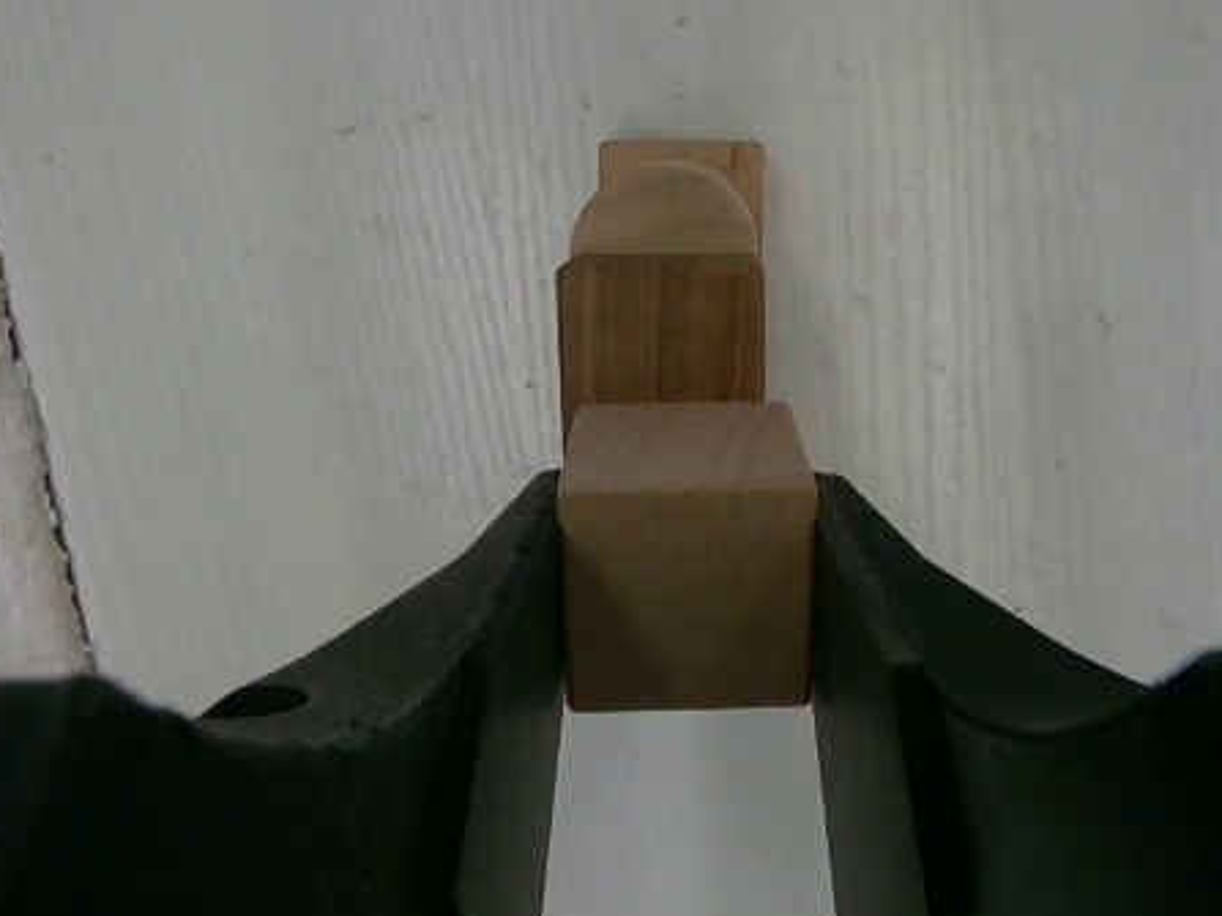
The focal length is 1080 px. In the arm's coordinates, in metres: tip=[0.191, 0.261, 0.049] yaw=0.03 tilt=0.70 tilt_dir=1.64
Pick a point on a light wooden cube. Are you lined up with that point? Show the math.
Light wooden cube: at (687, 501)
Going straight down, the gripper lands at: (695, 468)
Error right in the picture ~ 0.000 m
Error up in the picture ~ 0.004 m
Picture right, in the arm's axes = (cos(yaw), sin(yaw)) = (cos(0.03), sin(0.03)) = (1.000, 0.030)
Picture up, in the arm's axes = (-sin(yaw), cos(yaw)) = (-0.030, 1.000)
Move = error right * picture right + error up * picture up = 0.000 * (1.000, 0.030) + 0.004 * (-0.030, 1.000) = (0.000, 0.004) m
Goal = tip + move = (0.191, 0.261) + (0.000, 0.004) = (0.191, 0.265) m
Length of the move = sqrt(0.000**2 + 0.004**2) = 0.004 m
Lined up (within 0.02 m)? 0.004 < 0.02, so yes
